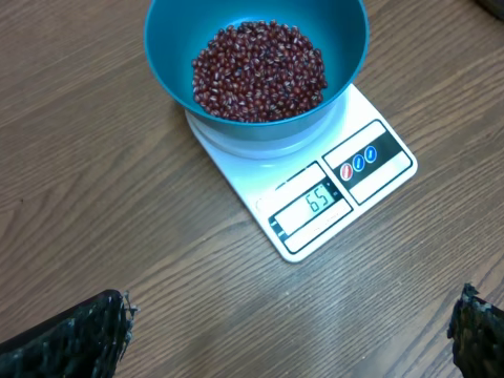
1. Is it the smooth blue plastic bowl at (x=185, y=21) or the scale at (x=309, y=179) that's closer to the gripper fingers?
scale
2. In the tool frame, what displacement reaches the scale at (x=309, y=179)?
0.014 m right, 0.052 m down and 0.206 m forward
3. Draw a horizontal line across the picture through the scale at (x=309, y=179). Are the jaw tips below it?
yes
